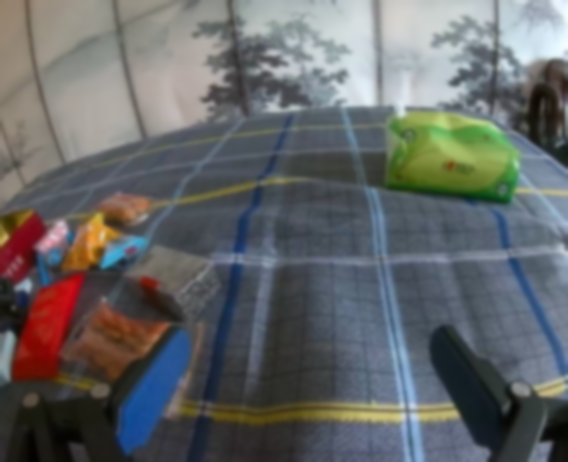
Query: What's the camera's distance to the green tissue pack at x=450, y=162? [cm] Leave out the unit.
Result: 22.5
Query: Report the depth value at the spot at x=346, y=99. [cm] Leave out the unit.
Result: 99.1
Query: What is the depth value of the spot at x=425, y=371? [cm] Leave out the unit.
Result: 12.2
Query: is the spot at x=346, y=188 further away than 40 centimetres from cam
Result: no
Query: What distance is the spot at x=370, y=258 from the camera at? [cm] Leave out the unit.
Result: 19.4
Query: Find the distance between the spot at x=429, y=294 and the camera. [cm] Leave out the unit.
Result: 16.1
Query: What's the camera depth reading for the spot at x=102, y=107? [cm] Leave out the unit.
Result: 101.3
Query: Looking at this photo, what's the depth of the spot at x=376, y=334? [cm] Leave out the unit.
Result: 14.6
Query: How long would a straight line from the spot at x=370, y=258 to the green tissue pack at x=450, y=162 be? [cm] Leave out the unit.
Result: 12.5
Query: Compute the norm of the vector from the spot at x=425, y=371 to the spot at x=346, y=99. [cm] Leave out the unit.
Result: 104.8
